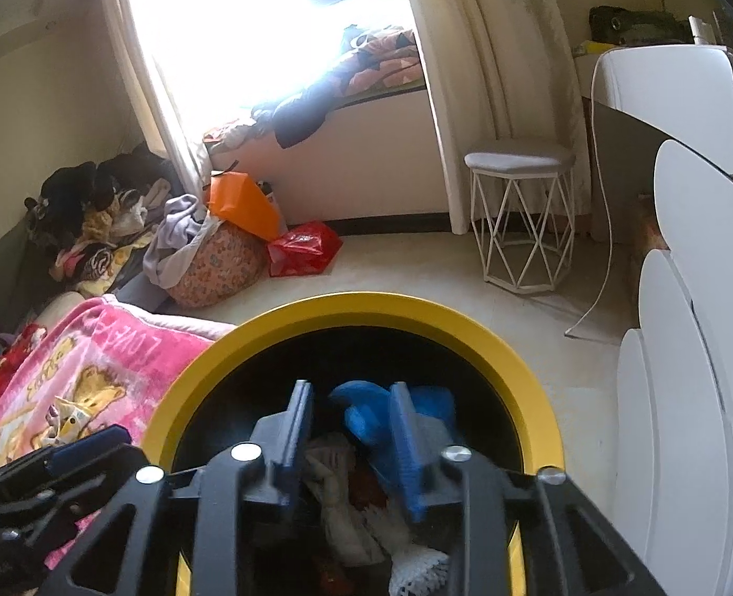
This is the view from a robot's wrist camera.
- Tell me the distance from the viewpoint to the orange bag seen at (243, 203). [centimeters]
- 139.1 cm.
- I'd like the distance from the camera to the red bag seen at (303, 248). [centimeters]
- 143.2 cm.
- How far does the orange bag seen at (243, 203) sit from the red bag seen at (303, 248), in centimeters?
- 36.6 cm.
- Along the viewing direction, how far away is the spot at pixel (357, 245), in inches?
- 60.2 in.
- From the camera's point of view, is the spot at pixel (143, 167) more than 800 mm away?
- Yes.
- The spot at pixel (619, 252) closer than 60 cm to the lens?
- No.
